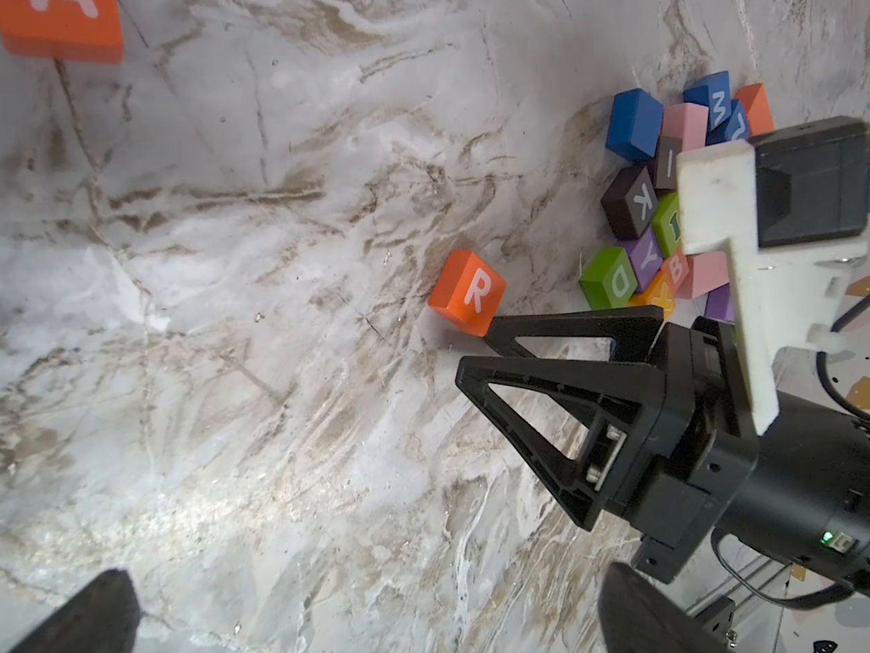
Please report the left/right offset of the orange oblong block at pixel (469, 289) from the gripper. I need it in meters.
right by 0.047 meters
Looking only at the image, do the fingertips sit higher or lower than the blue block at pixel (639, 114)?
lower
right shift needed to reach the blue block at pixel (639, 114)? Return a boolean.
true
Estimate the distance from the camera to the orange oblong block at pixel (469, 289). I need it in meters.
about 0.218 meters
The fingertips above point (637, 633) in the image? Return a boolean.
true
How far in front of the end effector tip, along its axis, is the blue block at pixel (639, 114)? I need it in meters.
about 0.228 meters
